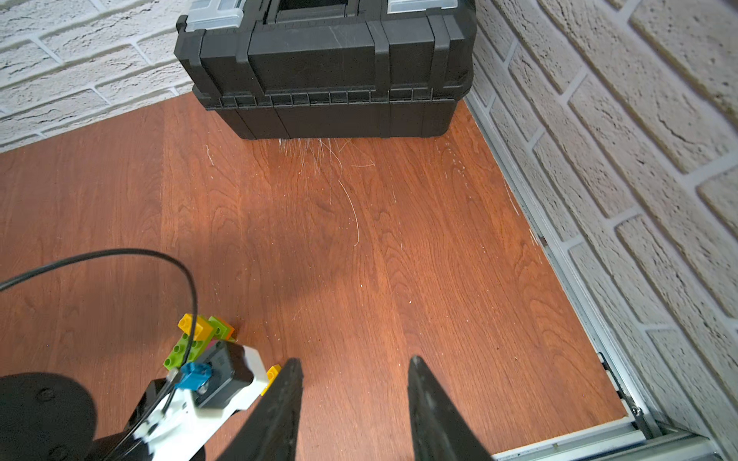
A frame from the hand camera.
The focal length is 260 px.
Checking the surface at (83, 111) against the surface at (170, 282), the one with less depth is the surface at (170, 282).
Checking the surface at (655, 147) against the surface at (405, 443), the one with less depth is the surface at (655, 147).
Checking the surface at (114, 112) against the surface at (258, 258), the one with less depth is the surface at (258, 258).
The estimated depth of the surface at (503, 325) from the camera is 347 millimetres.
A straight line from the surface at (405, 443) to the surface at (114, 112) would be 804 millimetres long.
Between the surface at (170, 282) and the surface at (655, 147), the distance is 621 millimetres.
